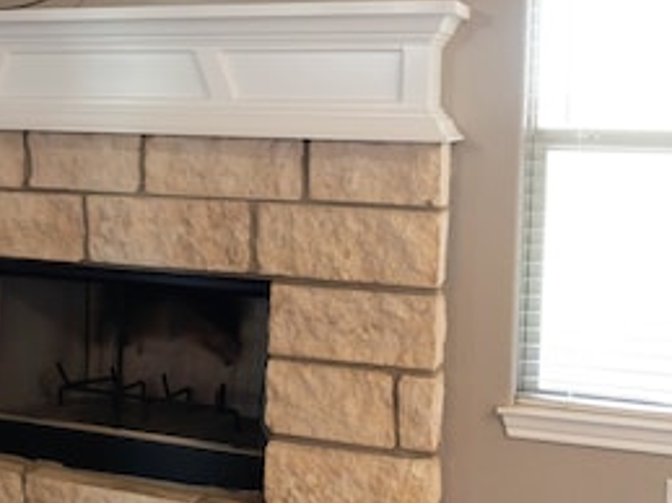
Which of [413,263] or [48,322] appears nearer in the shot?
[413,263]

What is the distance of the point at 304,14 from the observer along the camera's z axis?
2.92m

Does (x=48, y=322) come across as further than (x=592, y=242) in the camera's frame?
Yes

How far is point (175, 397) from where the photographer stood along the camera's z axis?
12.1 ft

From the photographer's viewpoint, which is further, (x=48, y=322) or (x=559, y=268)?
(x=48, y=322)

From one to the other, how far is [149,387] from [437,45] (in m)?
1.55

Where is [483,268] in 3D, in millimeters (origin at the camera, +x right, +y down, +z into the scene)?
(403, 44, 3146)

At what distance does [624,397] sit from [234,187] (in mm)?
1205

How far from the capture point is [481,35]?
10.1 feet

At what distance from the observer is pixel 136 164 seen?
322 cm

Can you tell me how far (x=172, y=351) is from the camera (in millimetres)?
3671

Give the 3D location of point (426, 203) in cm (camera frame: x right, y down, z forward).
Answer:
(24, -13, 301)

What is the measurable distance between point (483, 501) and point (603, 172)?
977 mm

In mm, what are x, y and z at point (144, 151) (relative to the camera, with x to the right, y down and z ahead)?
(-570, -297, 3214)

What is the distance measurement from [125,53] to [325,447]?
4.18ft

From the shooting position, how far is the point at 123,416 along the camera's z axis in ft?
11.8

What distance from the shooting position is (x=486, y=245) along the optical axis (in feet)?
10.3

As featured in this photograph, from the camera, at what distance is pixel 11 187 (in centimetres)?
337

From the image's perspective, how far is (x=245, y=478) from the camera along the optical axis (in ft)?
11.0

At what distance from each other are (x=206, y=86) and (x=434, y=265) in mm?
807

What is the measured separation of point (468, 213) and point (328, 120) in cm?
48
